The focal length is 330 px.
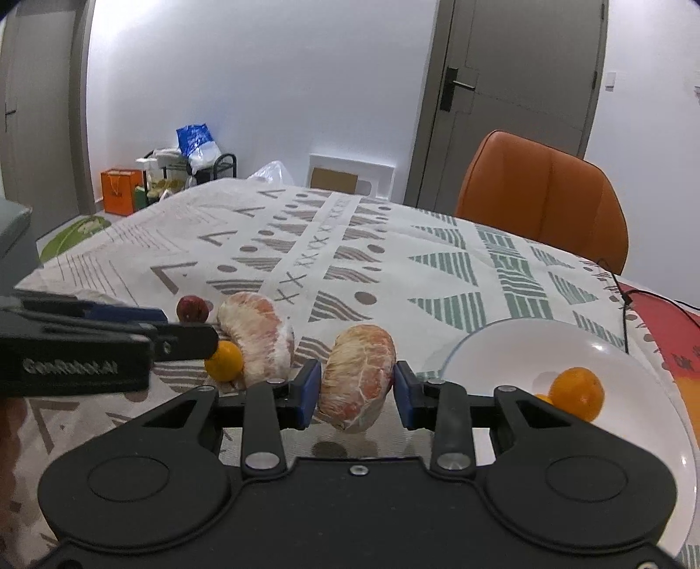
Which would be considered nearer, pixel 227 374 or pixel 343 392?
pixel 343 392

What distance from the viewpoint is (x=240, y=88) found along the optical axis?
4.924 feet

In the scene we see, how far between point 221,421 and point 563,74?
6.053 feet

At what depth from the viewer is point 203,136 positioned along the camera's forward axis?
5.268 ft

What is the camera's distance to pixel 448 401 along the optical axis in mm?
84

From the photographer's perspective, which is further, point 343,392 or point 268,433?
point 343,392

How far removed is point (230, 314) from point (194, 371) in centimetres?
5.2

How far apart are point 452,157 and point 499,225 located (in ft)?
3.311

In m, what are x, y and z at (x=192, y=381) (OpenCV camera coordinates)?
(-0.104, 0.058, 0.180)

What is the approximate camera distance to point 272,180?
153.5 cm

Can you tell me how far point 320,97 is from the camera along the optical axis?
1470 mm

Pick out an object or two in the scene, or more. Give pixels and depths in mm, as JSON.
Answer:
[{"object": "orange", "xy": [577, 393], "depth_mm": 162}, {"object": "white plate", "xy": [516, 350], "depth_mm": 204}]

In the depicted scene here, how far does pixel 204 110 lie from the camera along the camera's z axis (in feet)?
5.234

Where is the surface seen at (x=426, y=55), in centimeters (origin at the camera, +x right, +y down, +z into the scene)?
(32.4, -112.3, 125.5)

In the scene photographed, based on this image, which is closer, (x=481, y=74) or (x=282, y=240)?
(x=282, y=240)

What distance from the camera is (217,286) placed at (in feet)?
0.833

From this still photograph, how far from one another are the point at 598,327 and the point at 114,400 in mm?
434

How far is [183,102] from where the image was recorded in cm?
158.3
